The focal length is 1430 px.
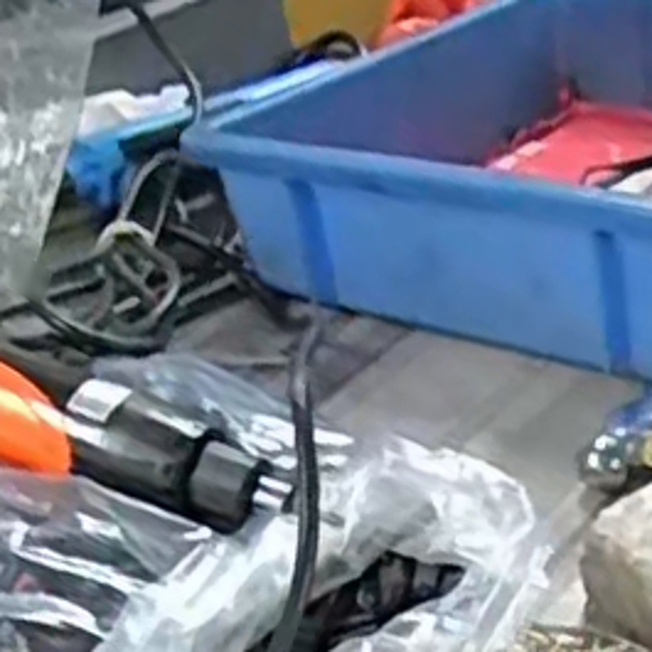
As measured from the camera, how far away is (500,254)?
21.03 inches

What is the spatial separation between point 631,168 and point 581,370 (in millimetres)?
213

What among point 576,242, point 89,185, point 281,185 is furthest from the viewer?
point 89,185

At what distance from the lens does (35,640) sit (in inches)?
14.86

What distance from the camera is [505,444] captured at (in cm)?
50.2

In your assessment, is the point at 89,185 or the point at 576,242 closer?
the point at 576,242

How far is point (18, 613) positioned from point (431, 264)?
242 mm

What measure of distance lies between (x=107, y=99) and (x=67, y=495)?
0.333 meters

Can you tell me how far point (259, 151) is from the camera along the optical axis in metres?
0.596

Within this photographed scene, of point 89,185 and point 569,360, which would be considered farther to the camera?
point 89,185

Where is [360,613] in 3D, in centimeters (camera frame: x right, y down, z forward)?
(1.0, 8.3, 40.9)

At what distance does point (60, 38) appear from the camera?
24.27 inches

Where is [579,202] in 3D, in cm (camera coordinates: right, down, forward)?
(8.7, -4.2, 48.5)

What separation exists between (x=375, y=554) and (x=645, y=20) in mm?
445

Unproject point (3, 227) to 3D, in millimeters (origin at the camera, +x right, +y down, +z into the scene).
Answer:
(-128, -39, 592)

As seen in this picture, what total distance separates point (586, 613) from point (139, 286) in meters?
0.243

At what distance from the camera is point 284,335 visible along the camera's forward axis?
61.1cm

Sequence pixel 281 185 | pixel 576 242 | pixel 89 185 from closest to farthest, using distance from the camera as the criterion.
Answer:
1. pixel 576 242
2. pixel 281 185
3. pixel 89 185

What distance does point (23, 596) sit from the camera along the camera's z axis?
384mm

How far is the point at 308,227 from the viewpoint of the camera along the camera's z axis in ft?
1.960

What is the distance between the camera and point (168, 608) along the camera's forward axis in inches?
14.76

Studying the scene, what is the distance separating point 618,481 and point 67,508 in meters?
0.177

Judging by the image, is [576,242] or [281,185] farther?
[281,185]
